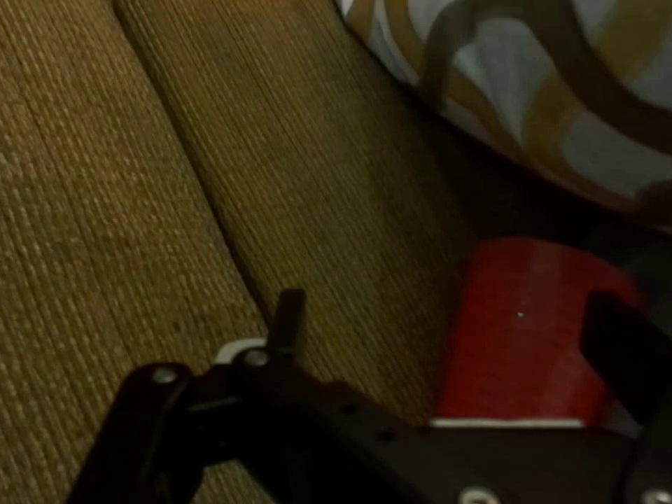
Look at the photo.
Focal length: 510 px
Depth comparison of the sofa seat at pixel (x=327, y=209) and the cup at pixel (x=523, y=335): the farther is the sofa seat.
The patterned pillow at pixel (x=594, y=106) is at a depth of 0.180 metres.
From the camera's viewpoint, the farther of the point at (x=308, y=131) and the point at (x=525, y=68) is the point at (x=308, y=131).
The patterned pillow at pixel (x=594, y=106) and the sofa seat at pixel (x=327, y=209) sit about 0.126 metres from each other.
Measured from the camera, the point at (x=393, y=25) sits behind the point at (x=63, y=124) by 0.070 metres.
The point at (x=233, y=180) and the point at (x=85, y=257) differ in depth, and the closer of them is the point at (x=85, y=257).
